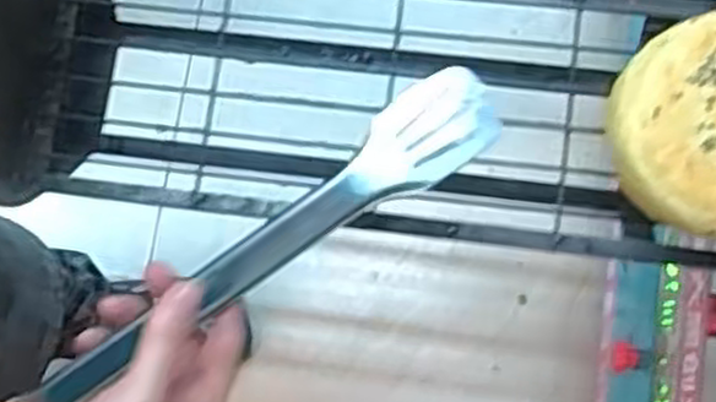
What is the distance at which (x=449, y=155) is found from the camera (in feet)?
1.412

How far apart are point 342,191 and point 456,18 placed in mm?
173

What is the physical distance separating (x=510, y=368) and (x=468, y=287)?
0.115m

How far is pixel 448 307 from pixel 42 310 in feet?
1.773

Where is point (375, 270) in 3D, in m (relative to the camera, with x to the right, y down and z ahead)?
(0.024, 0.091, 1.207)

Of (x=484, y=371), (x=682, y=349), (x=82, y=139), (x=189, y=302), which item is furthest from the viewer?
(x=484, y=371)

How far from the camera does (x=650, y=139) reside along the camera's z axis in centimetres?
45.4

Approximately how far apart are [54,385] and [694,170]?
0.329 meters

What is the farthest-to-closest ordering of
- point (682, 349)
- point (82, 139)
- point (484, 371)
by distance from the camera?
point (484, 371) → point (682, 349) → point (82, 139)

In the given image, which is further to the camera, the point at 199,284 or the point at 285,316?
the point at 285,316

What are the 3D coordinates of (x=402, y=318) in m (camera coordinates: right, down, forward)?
(0.059, 0.152, 1.201)

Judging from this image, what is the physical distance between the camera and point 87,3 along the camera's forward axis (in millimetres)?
577

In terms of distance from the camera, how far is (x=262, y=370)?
1.165m

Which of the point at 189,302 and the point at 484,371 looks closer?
the point at 189,302

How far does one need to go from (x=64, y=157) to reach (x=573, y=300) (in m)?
0.755

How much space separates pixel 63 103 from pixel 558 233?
309mm

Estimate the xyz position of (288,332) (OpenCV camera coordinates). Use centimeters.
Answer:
(-8.8, 16.8, 117.8)

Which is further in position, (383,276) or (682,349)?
(383,276)

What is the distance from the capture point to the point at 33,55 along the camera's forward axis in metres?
0.547

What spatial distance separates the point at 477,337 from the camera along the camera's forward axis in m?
1.178

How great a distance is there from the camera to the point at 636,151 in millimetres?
455

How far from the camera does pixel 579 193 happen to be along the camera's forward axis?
593mm

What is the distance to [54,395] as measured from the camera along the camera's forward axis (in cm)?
44.8
